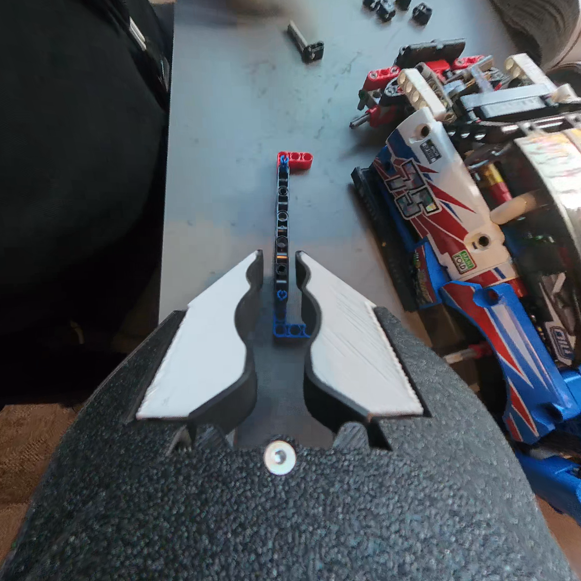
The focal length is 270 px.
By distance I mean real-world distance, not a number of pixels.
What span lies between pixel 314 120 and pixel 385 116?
48 millimetres

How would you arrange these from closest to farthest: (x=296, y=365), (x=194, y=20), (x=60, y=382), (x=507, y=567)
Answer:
(x=507, y=567) < (x=296, y=365) < (x=194, y=20) < (x=60, y=382)

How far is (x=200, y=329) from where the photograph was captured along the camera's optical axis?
0.282ft

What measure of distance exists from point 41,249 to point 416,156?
21.8 centimetres

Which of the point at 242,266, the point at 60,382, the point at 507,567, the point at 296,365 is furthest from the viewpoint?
the point at 60,382

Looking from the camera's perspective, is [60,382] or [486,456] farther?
[60,382]

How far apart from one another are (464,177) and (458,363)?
0.324ft

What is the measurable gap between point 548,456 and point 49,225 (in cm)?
27.0

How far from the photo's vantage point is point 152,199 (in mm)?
217

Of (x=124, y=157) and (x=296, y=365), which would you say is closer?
(x=296, y=365)

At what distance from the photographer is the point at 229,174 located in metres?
0.177

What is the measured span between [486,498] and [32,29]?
242 mm

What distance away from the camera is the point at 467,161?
0.139 m

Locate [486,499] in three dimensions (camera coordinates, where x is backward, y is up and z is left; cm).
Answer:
(-5.2, -3.8, -3.5)

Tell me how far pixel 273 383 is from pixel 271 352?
16mm

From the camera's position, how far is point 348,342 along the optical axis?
83mm

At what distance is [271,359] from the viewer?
15.1cm

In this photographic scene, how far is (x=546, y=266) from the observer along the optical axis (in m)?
0.111

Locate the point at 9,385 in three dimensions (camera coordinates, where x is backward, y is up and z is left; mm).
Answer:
(-273, -97, 289)

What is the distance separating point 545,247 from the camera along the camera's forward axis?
0.111 m

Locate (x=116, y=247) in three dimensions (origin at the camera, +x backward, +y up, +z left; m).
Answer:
(-0.215, 0.035, 0.141)

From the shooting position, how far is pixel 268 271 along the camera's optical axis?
164 millimetres
